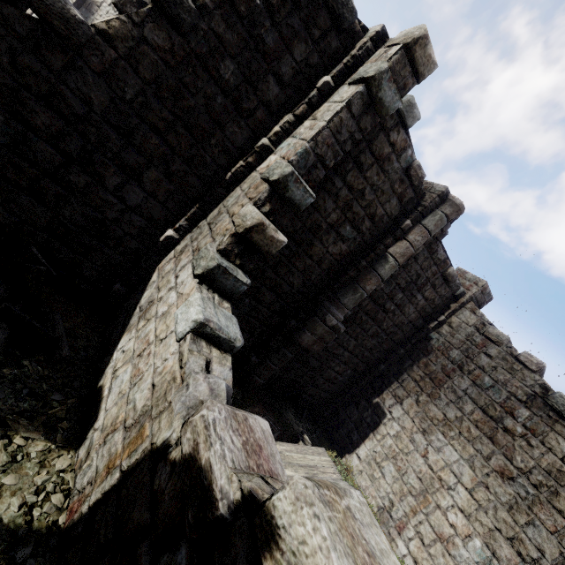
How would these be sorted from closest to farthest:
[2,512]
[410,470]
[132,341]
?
[2,512] < [132,341] < [410,470]

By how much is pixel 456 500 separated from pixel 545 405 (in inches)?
144

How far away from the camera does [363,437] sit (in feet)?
34.2

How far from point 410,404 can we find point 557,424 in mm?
3813

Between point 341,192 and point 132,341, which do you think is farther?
point 341,192

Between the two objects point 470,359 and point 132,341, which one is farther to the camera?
point 470,359

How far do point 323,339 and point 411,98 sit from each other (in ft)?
21.1

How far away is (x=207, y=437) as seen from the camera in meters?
2.36

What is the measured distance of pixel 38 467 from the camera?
3225mm

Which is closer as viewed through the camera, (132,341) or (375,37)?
(132,341)

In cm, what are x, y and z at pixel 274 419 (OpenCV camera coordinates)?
(-26, 424, 872)

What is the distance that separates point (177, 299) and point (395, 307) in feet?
26.3

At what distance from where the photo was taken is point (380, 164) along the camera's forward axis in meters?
7.10

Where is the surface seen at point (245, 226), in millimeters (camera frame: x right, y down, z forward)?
(-579, -885, 4461)

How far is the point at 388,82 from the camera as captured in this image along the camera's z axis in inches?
196

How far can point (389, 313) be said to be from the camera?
10148 millimetres

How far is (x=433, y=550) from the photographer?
7723 millimetres

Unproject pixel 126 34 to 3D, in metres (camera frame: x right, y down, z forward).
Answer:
(-2.44, -3.88, 4.42)

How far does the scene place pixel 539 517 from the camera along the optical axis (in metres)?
6.96

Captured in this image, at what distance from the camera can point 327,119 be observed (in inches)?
197

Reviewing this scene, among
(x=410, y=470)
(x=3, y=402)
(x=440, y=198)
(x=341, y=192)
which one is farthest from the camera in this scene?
(x=410, y=470)

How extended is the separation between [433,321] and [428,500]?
578 centimetres

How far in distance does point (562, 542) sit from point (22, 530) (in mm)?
10473
